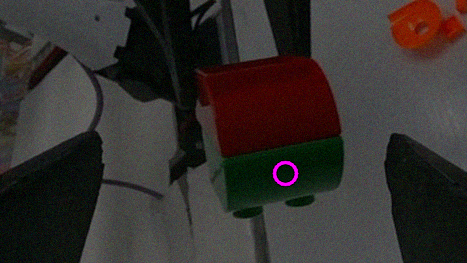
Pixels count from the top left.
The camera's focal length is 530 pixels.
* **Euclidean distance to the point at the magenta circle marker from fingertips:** 2.0 centimetres
